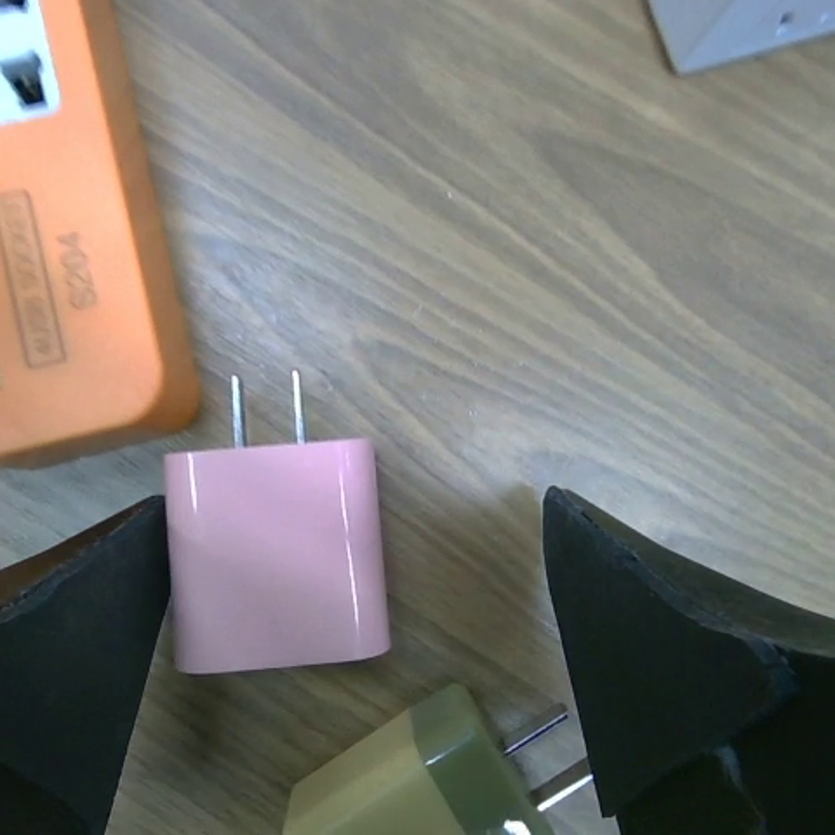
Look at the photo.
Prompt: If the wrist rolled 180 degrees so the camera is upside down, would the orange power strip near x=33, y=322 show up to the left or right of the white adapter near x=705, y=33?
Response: right

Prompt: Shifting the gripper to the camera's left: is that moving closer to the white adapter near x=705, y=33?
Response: no

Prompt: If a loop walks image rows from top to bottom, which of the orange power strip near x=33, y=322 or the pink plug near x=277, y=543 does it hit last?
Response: the pink plug

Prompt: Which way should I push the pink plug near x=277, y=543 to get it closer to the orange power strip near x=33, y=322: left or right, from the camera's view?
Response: left

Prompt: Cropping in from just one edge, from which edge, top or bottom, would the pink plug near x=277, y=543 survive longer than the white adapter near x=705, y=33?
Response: top

